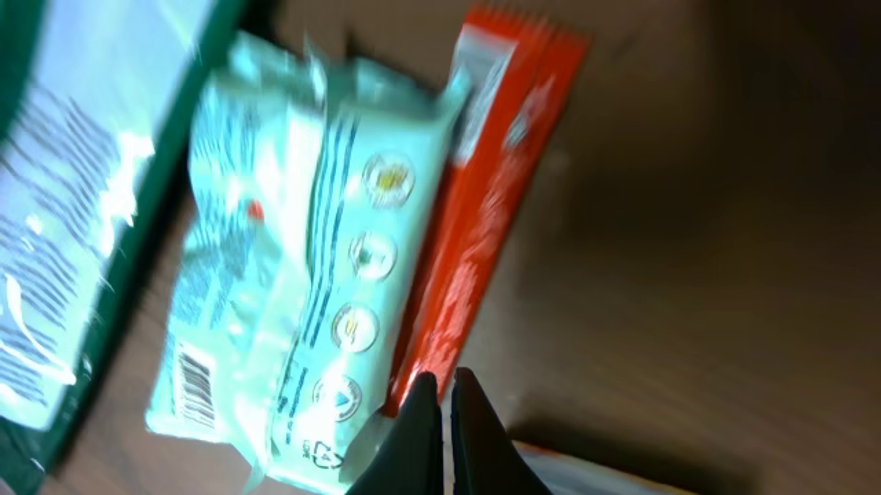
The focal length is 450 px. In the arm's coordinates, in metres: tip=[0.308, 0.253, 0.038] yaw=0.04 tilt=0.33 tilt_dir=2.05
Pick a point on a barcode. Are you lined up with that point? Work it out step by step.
Barcode: pixel (194, 365)
Where the gripper would land: (456, 341)
Offset right in the image ≈ -0.074 m
Offset up in the image ≈ -0.004 m
Image right, in the arm's axes = (cos(yaw), sin(yaw)) = (cos(0.04), sin(0.04)) = (0.999, 0.040)
Image up, in the arm's axes = (-sin(yaw), cos(yaw)) = (-0.040, 0.999)
Move = offset right × image right + offset up × image up = -0.074 × (0.999, 0.040) + (-0.004) × (-0.040, 0.999) = (-0.074, -0.007) m
Target = tip + move = (0.308, 0.253) + (-0.074, -0.007) = (0.234, 0.246) m
Length of the move = √((-0.074)² + (-0.007)²) = 0.074 m
Lined up (within 0.02 m)? 0.074 ≥ 0.02, so no
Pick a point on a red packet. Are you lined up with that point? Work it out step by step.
Red packet: pixel (518, 54)
Where the gripper would land: (456, 341)
Offset right in the image ≈ 0.016 m
Offset up in the image ≈ 0.082 m
Image right, in the arm's axes = (cos(yaw), sin(yaw)) = (cos(0.04), sin(0.04)) = (0.999, 0.040)
Image up, in the arm's axes = (-sin(yaw), cos(yaw)) = (-0.040, 0.999)
Move = offset right × image right + offset up × image up = 0.016 × (0.999, 0.040) + 0.082 × (-0.040, 0.999) = (0.013, 0.083) m
Target = tip + move = (0.308, 0.253) + (0.013, 0.083) = (0.321, 0.336) m
Length of the move = √(0.013² + 0.083²) = 0.084 m
Lined up (within 0.02 m)? 0.084 ≥ 0.02, so no
